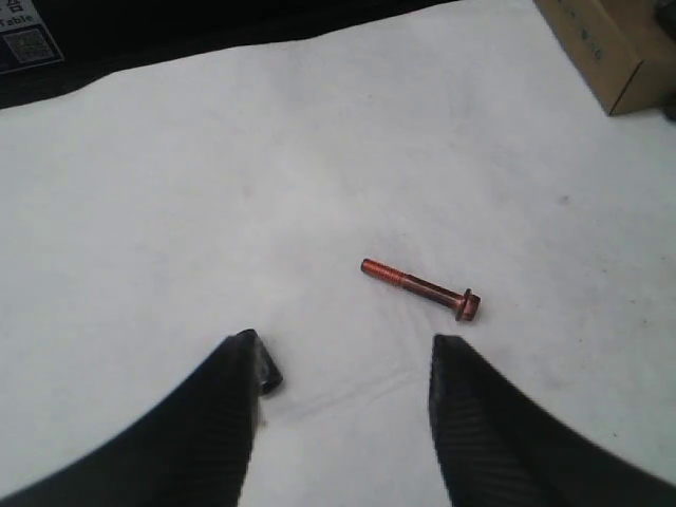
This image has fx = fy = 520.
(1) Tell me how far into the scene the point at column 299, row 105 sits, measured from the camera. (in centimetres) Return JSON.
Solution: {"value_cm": 40.4}
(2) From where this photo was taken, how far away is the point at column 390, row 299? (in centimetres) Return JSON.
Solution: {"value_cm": 31.9}
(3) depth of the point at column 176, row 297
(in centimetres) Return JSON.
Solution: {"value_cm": 32.6}
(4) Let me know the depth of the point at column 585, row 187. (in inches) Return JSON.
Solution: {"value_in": 14.0}
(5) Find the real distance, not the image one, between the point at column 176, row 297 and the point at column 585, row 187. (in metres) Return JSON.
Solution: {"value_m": 0.278}
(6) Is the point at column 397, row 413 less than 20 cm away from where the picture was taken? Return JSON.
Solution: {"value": false}
